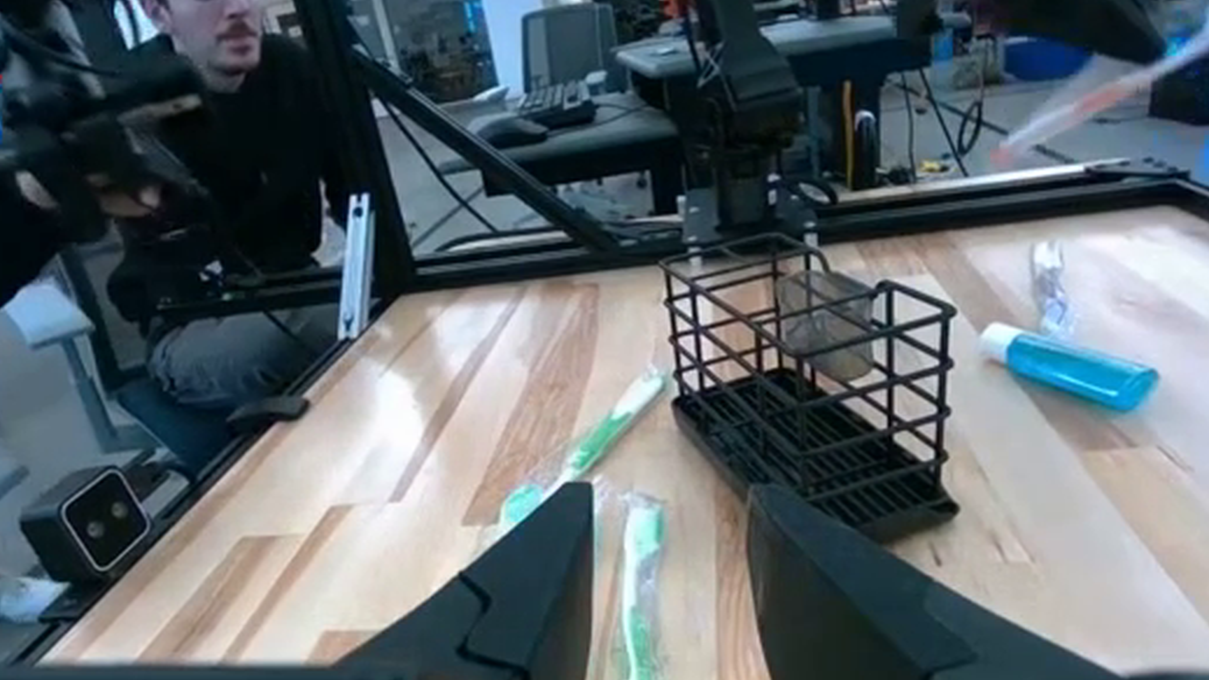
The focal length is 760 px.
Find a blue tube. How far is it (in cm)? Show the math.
Position in the image: (1072, 369)
Endpoints: (981, 338), (1146, 393)
Span in pixels = √((1146 - 981)² + (393 - 338)²) = 174 px
Physical span ≈ 9.2 cm
Depth = focal length · physical span / span in pixels = 760 · 9.2 / 174 = 40.2 cm
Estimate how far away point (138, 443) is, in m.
1.543
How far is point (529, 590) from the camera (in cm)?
7.2
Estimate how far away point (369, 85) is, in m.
0.701
